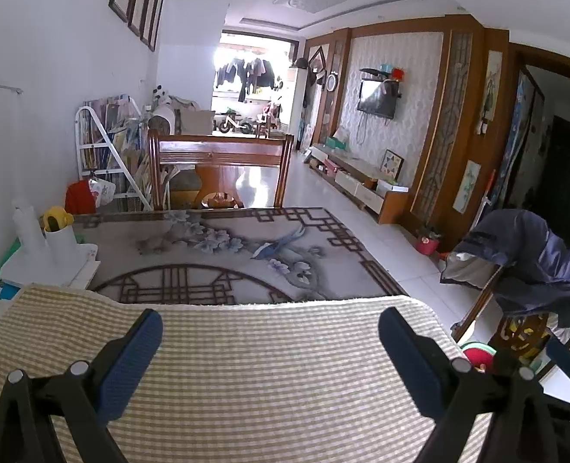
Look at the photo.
- table in view: yes
- depth gap the spot at pixel (406, 95) vs the spot at pixel (253, 276) (mm): 2078
- yellow-and-white checked cloth pixel: (239, 401)
